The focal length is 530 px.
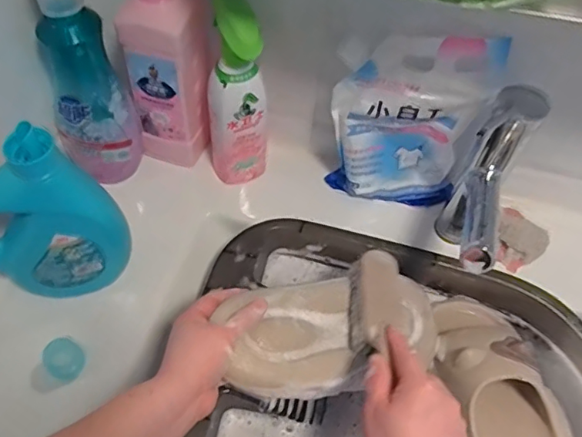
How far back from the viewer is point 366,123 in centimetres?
62.8

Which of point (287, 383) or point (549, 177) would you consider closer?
point (287, 383)

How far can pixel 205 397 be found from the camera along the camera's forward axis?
1.427 ft

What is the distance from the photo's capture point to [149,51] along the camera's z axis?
0.59 meters

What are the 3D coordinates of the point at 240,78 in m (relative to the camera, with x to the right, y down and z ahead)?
(-0.057, -0.150, 0.594)

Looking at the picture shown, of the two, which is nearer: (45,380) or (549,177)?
(45,380)

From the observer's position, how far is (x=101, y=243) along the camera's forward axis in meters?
0.54

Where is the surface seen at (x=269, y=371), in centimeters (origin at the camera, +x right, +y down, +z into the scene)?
(-2.1, 14.1, 48.3)

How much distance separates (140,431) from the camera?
1.263 feet

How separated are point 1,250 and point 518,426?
56.8cm

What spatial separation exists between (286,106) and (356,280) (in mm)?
291

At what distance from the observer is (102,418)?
38.1 centimetres

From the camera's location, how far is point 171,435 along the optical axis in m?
0.41

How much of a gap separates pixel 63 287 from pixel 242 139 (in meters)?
0.27

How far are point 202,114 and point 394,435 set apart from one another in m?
0.47

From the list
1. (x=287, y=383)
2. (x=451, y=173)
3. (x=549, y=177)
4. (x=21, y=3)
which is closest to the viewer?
(x=287, y=383)

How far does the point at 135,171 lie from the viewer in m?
0.71

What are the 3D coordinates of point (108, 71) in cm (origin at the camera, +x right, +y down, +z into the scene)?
(-20.5, -16.3, 59.4)

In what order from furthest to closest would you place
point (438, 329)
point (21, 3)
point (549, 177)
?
point (549, 177), point (438, 329), point (21, 3)

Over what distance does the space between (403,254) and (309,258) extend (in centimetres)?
11.4

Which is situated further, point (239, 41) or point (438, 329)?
point (438, 329)

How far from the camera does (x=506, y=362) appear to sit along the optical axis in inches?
21.49

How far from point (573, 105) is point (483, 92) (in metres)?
0.23
